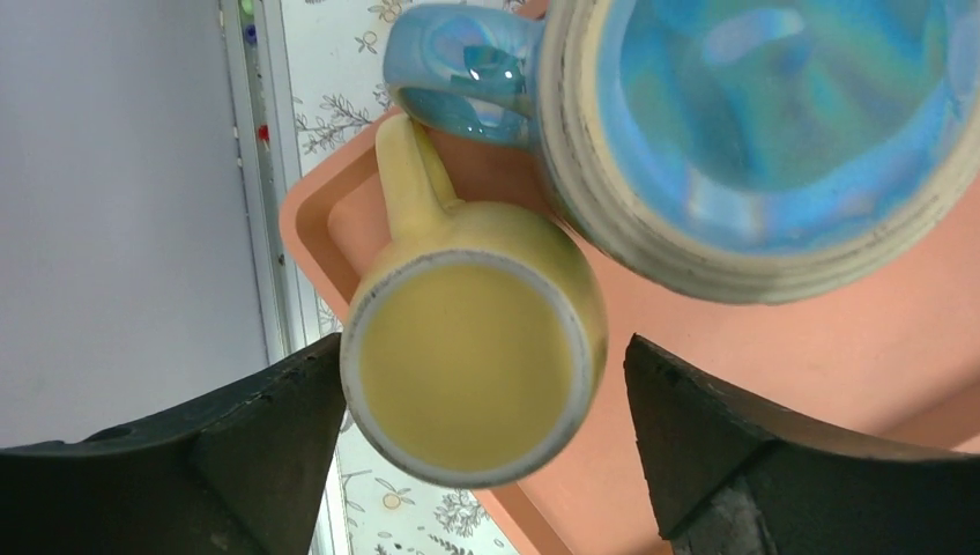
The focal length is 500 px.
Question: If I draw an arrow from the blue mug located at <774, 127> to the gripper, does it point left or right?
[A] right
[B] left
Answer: B

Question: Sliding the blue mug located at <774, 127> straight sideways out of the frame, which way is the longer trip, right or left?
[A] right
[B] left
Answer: B

